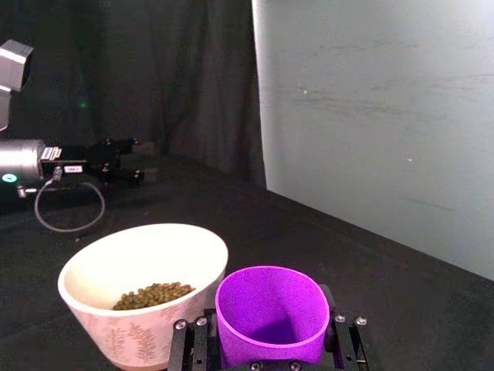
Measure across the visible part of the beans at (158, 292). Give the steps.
Physical size ~ 7.3 cm
Edge pixels: (114, 306), (188, 284)
Apparent size = sqrt((188 - 114)**2 + (306 - 284)**2) = 77 px
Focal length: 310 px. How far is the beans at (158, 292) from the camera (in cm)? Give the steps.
Distance = focal length * physical size / apparent size = 310 * 7.3 / 77 = 29.4 cm
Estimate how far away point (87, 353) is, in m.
0.26
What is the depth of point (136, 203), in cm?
57.6
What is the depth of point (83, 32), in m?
0.77
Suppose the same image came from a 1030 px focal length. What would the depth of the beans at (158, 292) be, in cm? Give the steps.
Distance = focal length * physical size / apparent size = 1030 * 7.3 / 77 = 97.6 cm
